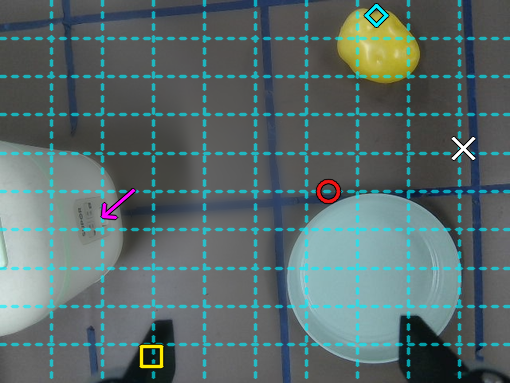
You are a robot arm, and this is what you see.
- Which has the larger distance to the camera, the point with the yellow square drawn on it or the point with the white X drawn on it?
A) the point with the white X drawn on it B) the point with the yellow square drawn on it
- A)
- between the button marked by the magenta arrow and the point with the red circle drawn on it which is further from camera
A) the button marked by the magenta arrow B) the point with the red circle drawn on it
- B)
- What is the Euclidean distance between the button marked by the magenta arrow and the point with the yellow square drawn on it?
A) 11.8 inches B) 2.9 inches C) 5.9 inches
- A)
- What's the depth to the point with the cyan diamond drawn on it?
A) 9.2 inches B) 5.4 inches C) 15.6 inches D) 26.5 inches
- C)
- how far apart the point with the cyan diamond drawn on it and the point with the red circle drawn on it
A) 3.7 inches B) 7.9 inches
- B)
